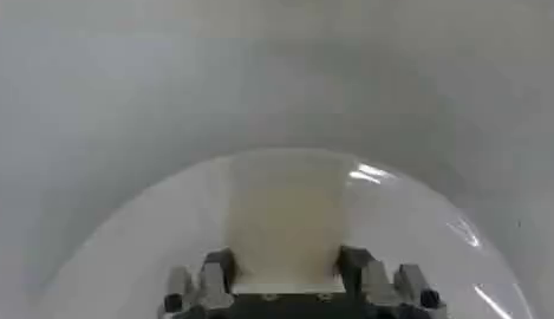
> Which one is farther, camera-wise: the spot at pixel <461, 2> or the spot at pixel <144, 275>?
The spot at pixel <461, 2>.
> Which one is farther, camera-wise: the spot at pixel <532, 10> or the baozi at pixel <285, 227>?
The spot at pixel <532, 10>.
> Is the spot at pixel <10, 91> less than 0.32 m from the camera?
Yes.
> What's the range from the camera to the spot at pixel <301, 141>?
0.246 m.
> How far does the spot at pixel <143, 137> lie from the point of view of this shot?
0.240 m.
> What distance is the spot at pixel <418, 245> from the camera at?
0.231 m.
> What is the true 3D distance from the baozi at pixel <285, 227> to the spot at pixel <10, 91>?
0.192 m.
